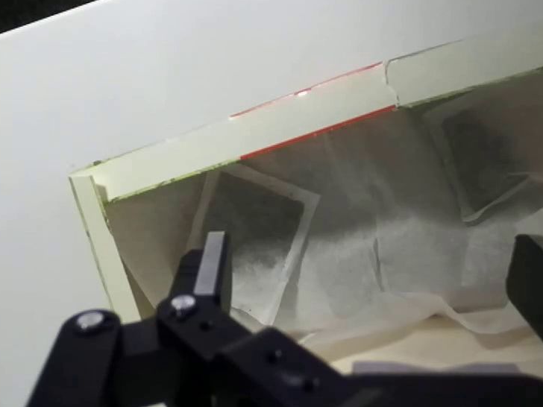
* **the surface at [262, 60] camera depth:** 0.35 metres
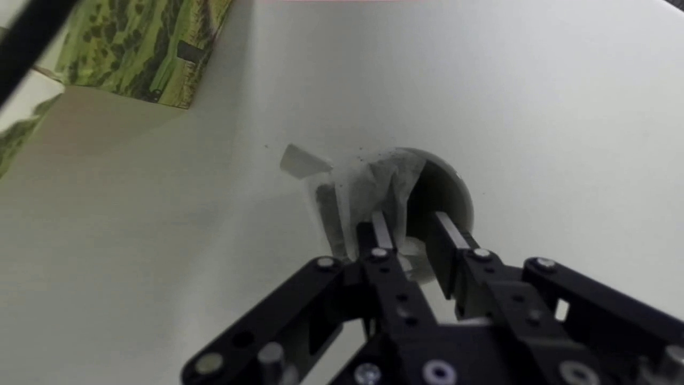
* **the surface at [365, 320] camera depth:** 0.12 metres
